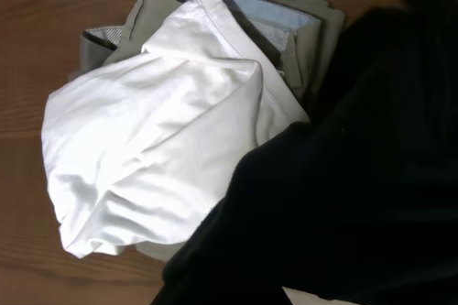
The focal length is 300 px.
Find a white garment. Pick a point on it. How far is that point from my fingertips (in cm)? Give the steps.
Where the fingertips would meet: at (238, 270), depth ≈ 9.5 cm
White garment: at (157, 122), depth ≈ 26.9 cm
Ahead = object depth - fingertip depth = 26.9 - 9.5 = 17.4 cm
Right of the fingertips ≈ -7.6 cm
Down from the fingertips ≈ -7.3 cm
Total distance = sqrt(ahead^2 + right^2 + down^2) = sqrt(17.4^2 + (-7.6)^2 + (-7.3)^2) = 20.3 cm
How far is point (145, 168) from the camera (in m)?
0.269
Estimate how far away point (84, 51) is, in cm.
33.0
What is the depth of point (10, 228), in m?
0.436
